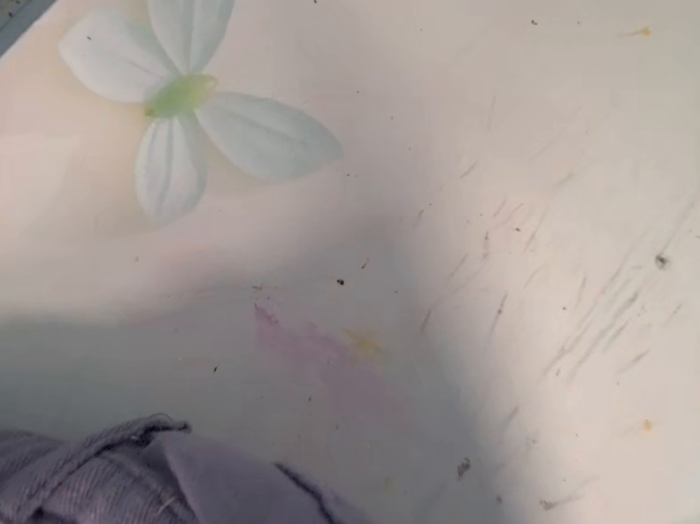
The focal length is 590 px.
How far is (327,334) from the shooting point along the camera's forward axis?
0.254m

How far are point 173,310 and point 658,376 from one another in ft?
0.751

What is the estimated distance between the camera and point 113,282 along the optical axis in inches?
9.20

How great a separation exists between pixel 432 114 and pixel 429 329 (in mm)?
93

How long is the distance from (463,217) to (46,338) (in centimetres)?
18.5

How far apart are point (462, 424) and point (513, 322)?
1.97 inches

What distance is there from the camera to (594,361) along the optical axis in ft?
0.940

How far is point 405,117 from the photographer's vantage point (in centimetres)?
27.7

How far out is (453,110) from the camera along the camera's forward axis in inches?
11.19

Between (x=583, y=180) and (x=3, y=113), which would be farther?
(x=583, y=180)

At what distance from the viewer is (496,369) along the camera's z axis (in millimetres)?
272

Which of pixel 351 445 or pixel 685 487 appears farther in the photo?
pixel 685 487

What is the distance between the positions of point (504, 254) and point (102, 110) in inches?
7.38

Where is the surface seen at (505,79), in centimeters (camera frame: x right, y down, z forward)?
(7.3, -8.0, 29.4)

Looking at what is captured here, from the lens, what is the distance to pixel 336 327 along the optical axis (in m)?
0.255

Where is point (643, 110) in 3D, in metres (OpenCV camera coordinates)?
(0.146, -0.070, 0.314)

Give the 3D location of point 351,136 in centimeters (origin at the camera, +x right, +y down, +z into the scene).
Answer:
(-0.1, -5.1, 26.9)

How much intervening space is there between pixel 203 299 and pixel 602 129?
0.208m

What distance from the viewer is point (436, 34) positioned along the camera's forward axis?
0.288 metres

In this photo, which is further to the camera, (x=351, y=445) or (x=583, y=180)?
(x=583, y=180)

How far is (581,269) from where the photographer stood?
0.291 m
